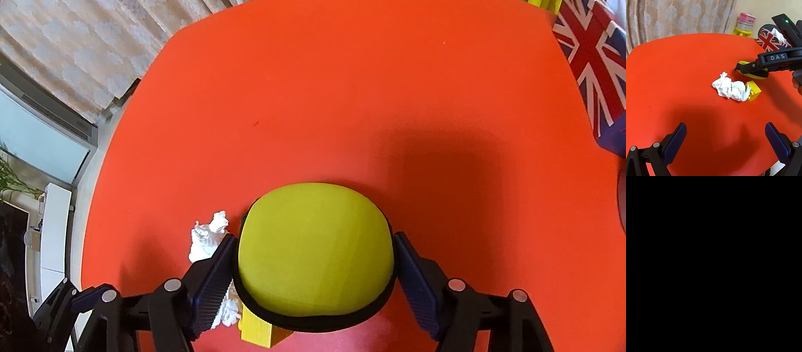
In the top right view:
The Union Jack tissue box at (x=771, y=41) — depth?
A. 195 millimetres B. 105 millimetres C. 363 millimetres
C
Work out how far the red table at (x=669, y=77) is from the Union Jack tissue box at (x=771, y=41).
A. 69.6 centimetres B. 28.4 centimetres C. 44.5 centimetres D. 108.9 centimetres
C
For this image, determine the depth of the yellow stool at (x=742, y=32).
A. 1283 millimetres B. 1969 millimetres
A
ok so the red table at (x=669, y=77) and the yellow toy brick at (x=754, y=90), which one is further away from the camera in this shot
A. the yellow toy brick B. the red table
B
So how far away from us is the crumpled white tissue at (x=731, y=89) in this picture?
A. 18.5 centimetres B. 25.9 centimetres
A
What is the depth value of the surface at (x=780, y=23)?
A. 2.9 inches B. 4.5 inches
B
